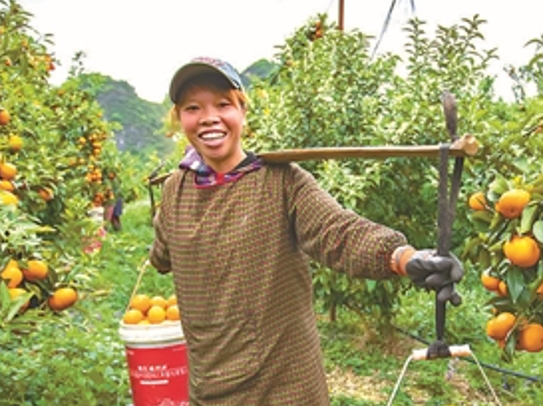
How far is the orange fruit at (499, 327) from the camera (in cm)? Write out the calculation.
Edge pixels: (486, 324), (515, 324)
Real span ≈ 7.6 cm
Span in pixels = 515 − 486 = 29 px
Focal length ≈ 630 px
Distance = focal length × real span ÷ span in pixels = 630 × 7.6 ÷ 29 = 165.1 cm
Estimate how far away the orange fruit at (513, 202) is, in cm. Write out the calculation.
Edge pixels: (523, 189), (503, 217)
Real span ≈ 8.2 cm
Span in pixels = √((523 − 503)² + (217 − 189)²) = 34 px
Distance = focal length × real span ÷ span in pixels = 630 × 8.2 ÷ 34 = 151.9 cm
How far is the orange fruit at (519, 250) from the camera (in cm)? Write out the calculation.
Edge pixels: (503, 252), (540, 252)
Real span ≈ 8.5 cm
Span in pixels = 540 − 503 = 37 px
Distance = focal length × real span ÷ span in pixels = 630 × 8.5 ÷ 37 = 144.7 cm
